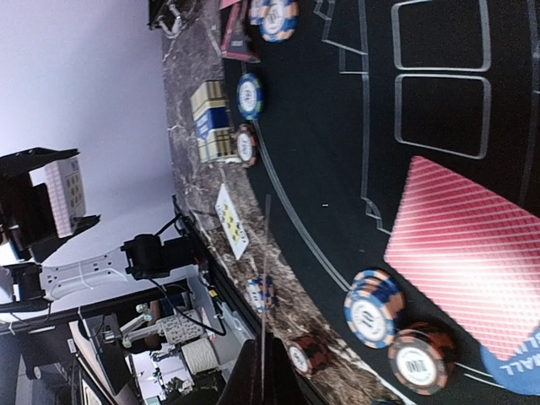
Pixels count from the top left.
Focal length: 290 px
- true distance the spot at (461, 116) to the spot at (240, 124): 0.22 meters.
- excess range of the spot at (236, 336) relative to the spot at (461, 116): 0.38 meters.
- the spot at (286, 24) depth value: 0.17 meters.
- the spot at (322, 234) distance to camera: 0.20 meters.
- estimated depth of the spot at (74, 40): 0.50 meters.
